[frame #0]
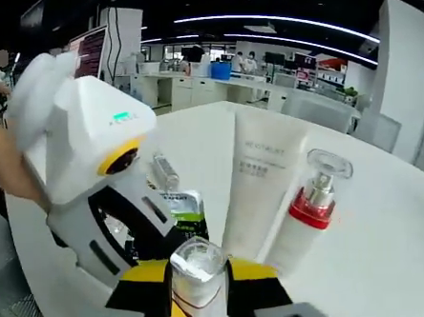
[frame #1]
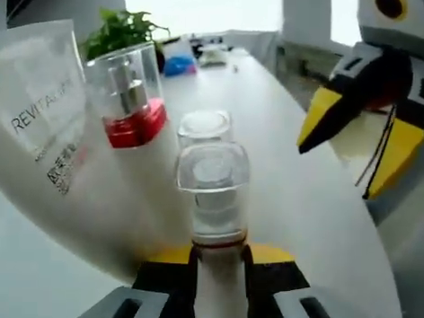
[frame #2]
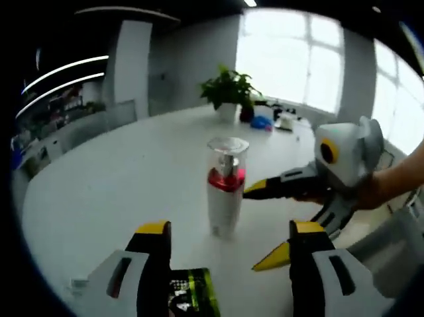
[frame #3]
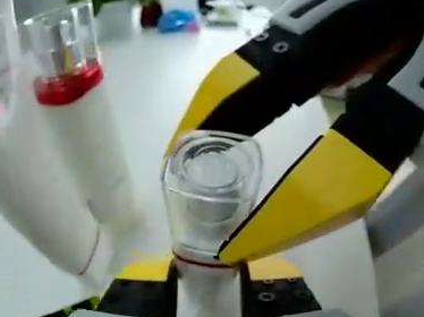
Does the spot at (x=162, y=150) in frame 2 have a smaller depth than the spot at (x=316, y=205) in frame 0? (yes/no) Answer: No.
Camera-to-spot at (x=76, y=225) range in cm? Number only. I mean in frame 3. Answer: 11.5
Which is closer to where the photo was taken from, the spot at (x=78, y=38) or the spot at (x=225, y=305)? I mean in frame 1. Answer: spot at (x=225, y=305)
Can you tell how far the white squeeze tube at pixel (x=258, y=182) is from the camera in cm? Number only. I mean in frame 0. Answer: 16.1
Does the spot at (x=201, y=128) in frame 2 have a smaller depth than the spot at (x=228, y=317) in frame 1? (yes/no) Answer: No.
